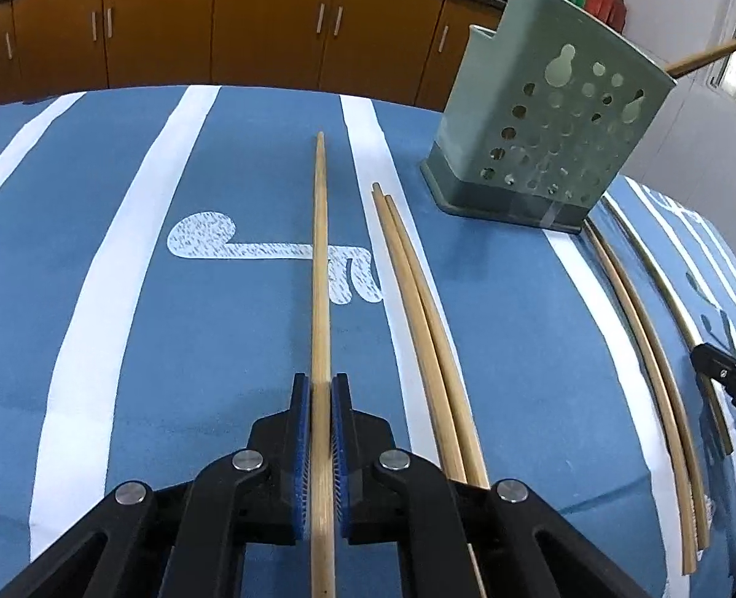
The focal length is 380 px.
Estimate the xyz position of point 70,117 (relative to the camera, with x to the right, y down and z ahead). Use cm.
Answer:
(-22.7, -14.3, 20.2)

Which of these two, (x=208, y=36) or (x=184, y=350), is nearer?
(x=184, y=350)

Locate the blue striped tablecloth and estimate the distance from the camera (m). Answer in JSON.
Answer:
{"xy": [15, 323], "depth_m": 0.106}

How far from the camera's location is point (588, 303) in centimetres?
20.6

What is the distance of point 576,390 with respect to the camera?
0.162 m

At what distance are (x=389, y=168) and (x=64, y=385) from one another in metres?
0.218

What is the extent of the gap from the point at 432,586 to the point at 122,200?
206 mm

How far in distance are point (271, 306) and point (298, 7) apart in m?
1.226

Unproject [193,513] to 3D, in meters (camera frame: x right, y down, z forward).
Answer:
(-0.031, 0.041, 0.058)

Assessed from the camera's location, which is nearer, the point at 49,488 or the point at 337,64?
the point at 49,488

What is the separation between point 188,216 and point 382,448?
14.4 centimetres

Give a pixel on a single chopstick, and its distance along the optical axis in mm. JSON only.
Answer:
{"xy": [321, 262], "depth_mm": 163}

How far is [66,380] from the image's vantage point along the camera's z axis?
10.3cm

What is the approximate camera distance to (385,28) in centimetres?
105.0

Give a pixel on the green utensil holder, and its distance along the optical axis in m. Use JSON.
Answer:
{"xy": [550, 133], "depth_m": 0.184}

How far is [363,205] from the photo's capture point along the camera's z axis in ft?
0.674

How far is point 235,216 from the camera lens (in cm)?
17.6

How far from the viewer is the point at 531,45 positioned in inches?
5.42

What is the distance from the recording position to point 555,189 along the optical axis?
0.720 ft

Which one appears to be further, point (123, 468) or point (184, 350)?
point (184, 350)
